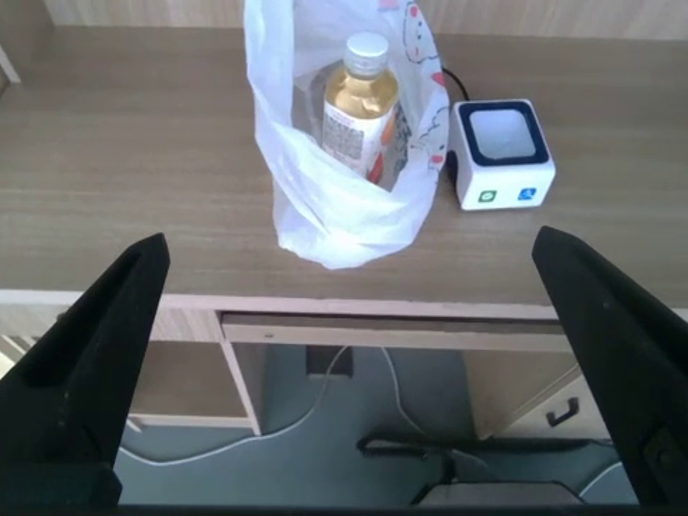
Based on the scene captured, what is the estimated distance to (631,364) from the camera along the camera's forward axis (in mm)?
95

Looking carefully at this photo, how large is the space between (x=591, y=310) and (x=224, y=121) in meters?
0.572

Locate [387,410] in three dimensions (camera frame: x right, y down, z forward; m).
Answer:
(0.096, 0.356, 1.118)

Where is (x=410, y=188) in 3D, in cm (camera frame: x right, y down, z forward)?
(5.4, -5.8, 41.2)

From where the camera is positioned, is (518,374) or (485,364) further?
(485,364)

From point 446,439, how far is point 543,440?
0.222 meters

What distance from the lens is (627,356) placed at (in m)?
0.096

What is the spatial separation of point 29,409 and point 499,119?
560 millimetres

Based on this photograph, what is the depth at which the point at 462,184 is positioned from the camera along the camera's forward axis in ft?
1.772

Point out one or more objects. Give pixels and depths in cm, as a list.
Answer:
- bag [334,187]: 38.8 cm

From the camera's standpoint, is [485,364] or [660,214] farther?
[485,364]

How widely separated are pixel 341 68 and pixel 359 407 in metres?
0.852

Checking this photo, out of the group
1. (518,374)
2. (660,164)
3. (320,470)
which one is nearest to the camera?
(660,164)

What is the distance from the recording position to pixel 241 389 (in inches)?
30.97

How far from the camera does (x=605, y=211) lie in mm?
575

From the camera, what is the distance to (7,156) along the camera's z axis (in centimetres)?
54.1

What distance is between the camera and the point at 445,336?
0.581 meters

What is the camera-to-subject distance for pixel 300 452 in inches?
41.13
